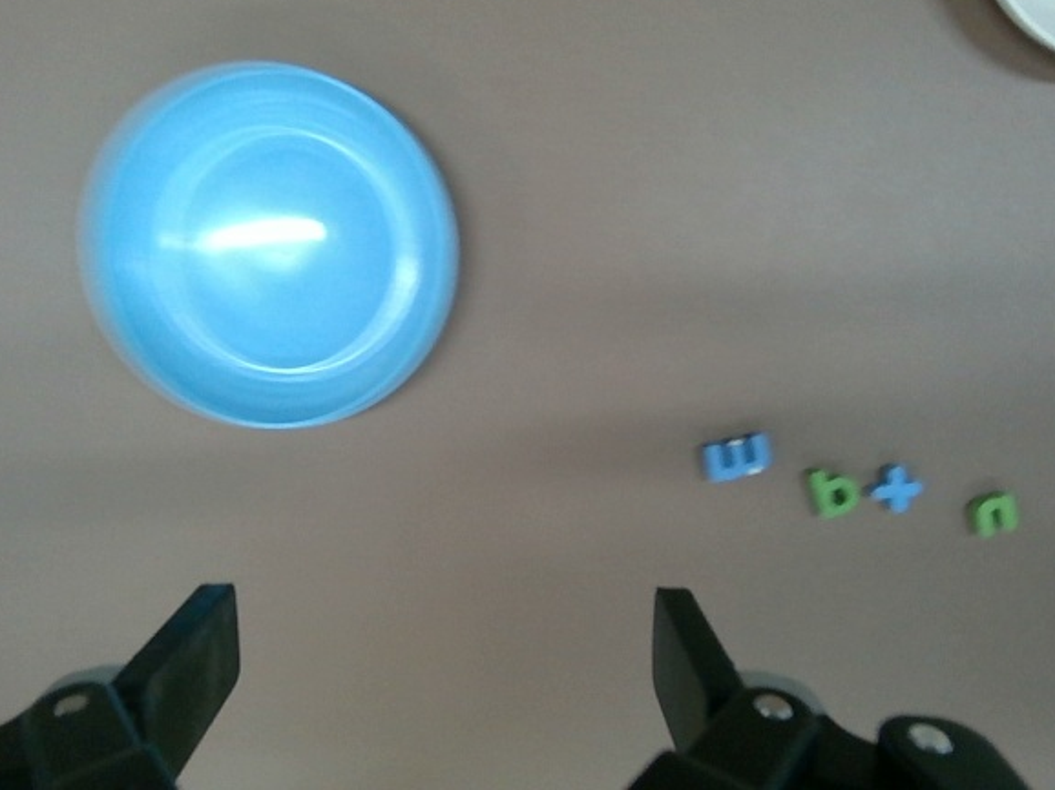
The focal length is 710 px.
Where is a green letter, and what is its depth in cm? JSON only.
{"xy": [835, 493], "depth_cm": 45.0}
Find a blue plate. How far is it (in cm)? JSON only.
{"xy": [271, 250], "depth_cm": 40.8}
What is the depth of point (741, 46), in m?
0.41
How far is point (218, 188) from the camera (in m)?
0.40
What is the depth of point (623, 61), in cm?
40.5
